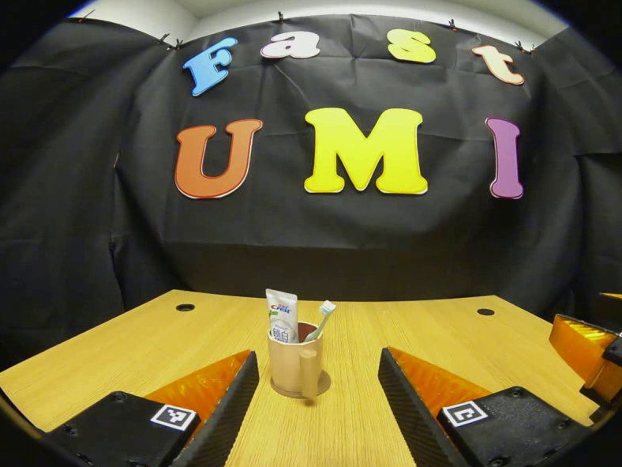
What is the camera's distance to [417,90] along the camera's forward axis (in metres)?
0.660

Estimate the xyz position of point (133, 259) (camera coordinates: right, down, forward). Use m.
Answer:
(-0.619, 0.086, 0.717)

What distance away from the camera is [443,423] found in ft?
0.191

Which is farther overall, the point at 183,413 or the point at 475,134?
the point at 475,134

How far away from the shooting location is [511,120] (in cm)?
62.1

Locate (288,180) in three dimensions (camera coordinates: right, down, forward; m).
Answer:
(-0.063, -0.169, 0.692)

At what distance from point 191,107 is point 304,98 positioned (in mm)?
397

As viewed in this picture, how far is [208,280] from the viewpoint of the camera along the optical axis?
2.377 feet

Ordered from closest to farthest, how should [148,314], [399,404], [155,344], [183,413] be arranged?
[183,413] < [399,404] < [155,344] < [148,314]

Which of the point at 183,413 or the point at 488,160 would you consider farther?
the point at 488,160

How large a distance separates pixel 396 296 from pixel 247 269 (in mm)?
444

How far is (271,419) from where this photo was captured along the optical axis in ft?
0.789

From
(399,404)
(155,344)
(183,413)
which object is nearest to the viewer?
(183,413)

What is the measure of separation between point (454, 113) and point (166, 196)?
3.204ft

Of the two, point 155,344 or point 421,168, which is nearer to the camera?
point 155,344

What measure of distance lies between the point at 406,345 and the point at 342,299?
27.9 cm

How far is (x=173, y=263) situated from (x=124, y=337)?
1.163 feet

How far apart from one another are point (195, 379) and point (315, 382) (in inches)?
9.67

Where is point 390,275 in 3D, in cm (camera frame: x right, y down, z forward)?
(22.4, 13.1, 67.7)

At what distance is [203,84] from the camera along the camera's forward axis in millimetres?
697

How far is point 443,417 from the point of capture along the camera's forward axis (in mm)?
60

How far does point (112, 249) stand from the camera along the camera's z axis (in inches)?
27.01

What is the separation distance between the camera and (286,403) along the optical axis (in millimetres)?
279
